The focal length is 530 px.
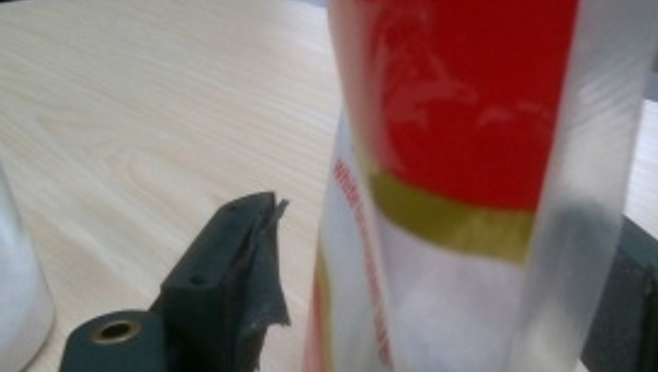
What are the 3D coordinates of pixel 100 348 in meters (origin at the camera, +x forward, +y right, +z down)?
(0.064, -0.027, 0.019)

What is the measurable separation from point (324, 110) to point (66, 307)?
0.22 meters

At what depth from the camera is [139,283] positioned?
24.0 centimetres

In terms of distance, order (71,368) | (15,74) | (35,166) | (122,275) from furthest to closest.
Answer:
1. (15,74)
2. (35,166)
3. (122,275)
4. (71,368)

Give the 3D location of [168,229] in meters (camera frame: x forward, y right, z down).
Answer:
(0.272, -0.080, 0.022)

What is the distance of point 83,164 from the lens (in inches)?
12.81

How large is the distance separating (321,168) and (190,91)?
150 millimetres

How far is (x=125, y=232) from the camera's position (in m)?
0.27

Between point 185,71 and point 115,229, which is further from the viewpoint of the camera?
point 185,71

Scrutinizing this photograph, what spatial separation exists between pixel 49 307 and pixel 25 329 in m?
0.02

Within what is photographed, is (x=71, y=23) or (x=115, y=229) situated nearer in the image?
(x=115, y=229)

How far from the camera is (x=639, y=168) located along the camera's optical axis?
322mm

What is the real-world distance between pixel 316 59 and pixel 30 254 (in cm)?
31.9

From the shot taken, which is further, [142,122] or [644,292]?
[142,122]

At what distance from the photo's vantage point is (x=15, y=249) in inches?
7.24

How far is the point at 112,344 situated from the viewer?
65 millimetres

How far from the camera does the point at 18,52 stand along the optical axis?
47.7cm

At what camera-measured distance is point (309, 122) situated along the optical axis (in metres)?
0.37

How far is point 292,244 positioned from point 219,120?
5.69 inches

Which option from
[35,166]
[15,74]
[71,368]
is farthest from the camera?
[15,74]

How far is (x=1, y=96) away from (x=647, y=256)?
0.44m

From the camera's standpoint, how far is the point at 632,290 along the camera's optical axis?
2.88 inches

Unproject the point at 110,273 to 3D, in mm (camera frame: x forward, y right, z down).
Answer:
(245, -98, 40)
